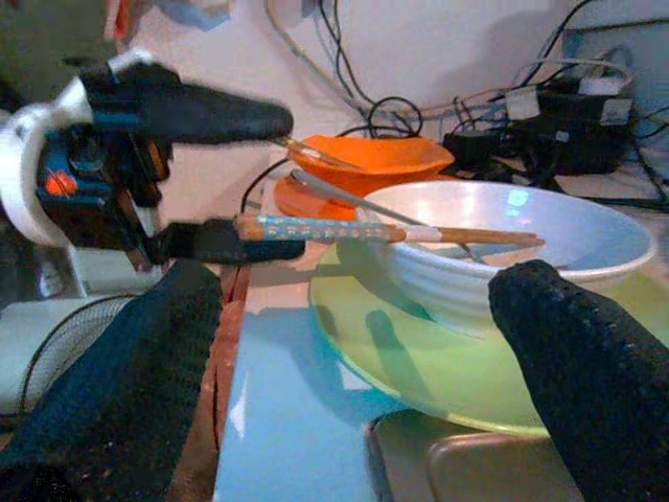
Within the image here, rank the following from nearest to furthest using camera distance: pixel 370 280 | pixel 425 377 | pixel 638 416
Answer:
pixel 638 416 → pixel 425 377 → pixel 370 280

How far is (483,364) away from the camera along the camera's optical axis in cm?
20.4

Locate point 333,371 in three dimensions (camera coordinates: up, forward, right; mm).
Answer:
(-70, 226, 1)

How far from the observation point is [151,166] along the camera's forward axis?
0.679 feet

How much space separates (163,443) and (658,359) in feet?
0.26

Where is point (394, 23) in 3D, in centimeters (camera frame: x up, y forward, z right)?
(36.7, 69.6, 10.5)

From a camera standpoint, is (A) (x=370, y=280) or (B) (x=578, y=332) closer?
(B) (x=578, y=332)

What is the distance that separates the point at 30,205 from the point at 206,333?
0.13 m

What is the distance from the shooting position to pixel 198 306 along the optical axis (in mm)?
86

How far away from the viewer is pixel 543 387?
0.266 ft

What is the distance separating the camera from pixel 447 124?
0.76 m

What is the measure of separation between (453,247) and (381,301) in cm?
6.8

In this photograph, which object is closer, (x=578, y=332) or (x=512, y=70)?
(x=578, y=332)

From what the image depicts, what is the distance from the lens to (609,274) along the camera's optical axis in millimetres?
179

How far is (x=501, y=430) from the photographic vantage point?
0.535ft

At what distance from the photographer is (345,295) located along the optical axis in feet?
0.87

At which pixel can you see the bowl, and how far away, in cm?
(513, 252), 28.0 cm

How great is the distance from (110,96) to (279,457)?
0.16m
